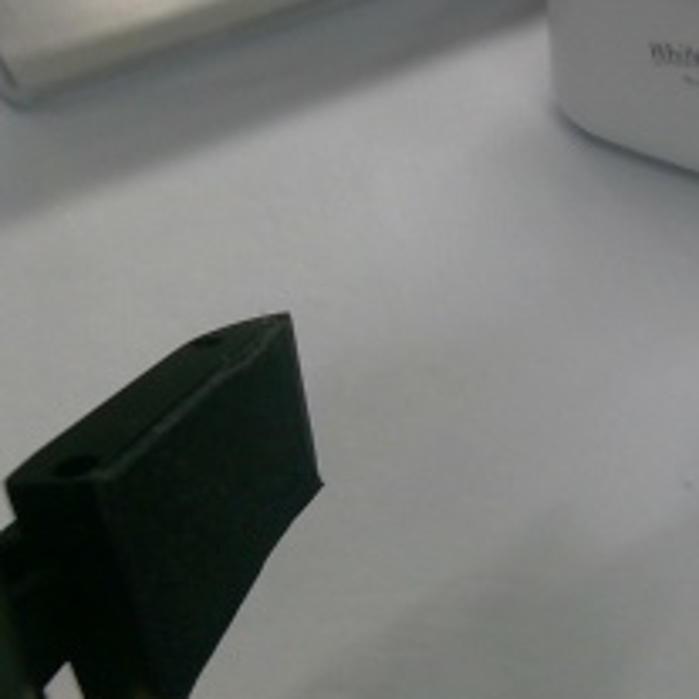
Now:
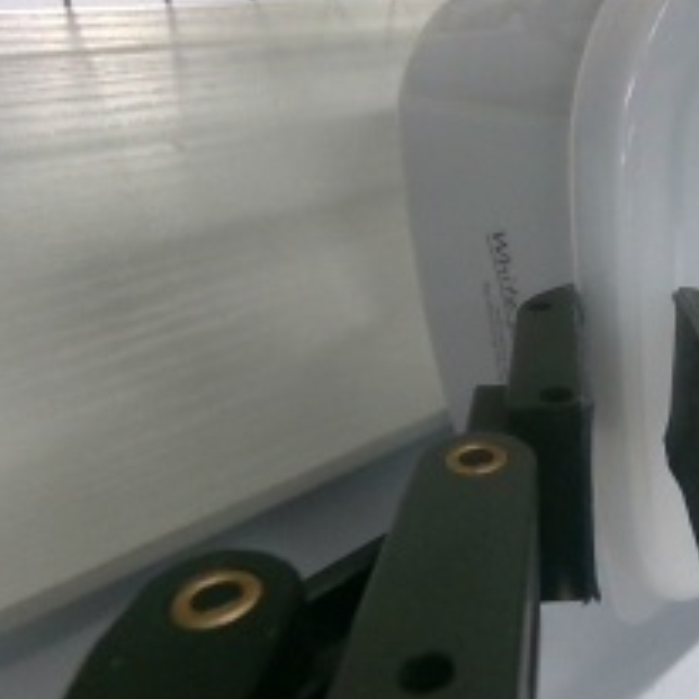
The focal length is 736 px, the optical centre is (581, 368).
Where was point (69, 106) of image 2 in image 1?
out of view
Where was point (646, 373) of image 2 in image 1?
out of view
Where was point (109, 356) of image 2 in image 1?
out of view
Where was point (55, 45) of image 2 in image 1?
out of view
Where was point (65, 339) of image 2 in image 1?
out of view
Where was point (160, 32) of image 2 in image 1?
out of view
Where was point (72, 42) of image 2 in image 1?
out of view
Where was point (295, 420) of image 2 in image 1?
out of view
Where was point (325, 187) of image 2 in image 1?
out of view
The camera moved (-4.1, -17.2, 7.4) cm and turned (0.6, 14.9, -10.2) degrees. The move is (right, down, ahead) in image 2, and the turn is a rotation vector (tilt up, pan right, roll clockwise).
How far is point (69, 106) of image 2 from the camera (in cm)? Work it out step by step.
In image 1: out of view, so can't triangulate
Depth by eye ≈ 17.8 cm
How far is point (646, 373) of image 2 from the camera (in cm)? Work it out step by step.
In image 1: out of view, so can't triangulate
Depth by eye ≈ 11.1 cm
